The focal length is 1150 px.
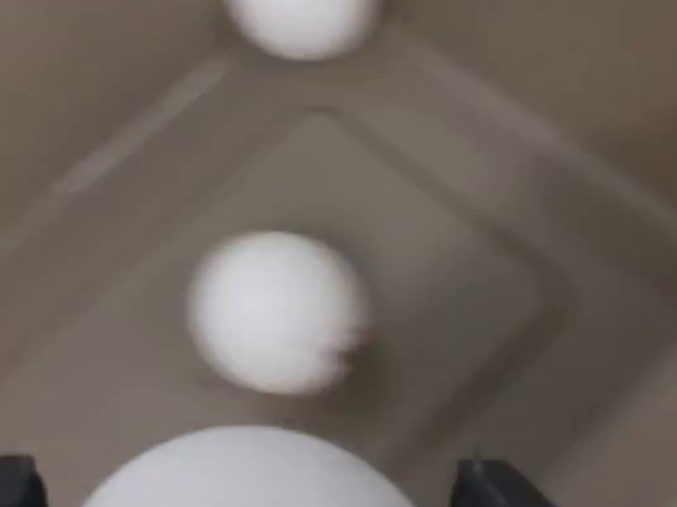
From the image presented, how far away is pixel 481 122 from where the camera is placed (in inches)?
13.50

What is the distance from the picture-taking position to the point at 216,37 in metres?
0.357

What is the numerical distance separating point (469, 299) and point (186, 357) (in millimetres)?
78

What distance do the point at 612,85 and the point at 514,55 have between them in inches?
1.36

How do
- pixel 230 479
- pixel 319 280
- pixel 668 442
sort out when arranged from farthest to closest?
pixel 319 280, pixel 668 442, pixel 230 479

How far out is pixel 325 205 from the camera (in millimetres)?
334

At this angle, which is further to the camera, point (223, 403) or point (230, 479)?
point (223, 403)

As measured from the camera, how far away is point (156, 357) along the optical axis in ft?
1.032

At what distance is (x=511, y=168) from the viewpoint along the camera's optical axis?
0.332 m

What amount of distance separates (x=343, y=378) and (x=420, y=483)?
35 mm

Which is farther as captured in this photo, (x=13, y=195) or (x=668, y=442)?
(x=13, y=195)

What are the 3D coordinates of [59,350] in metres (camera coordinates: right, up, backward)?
(-0.079, -0.028, -0.320)

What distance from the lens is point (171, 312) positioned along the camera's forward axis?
1.056 ft

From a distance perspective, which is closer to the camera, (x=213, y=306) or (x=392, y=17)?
(x=213, y=306)

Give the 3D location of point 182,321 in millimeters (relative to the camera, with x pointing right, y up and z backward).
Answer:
(-44, -19, -320)

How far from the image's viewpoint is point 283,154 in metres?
0.347

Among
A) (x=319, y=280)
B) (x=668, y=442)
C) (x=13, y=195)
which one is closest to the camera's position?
(x=668, y=442)

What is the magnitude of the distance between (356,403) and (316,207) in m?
0.065

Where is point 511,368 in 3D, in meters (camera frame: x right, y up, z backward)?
(0.044, -0.029, -0.297)

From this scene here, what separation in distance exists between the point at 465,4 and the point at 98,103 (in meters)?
0.110

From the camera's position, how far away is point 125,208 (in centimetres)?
34.5

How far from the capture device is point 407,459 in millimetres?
288
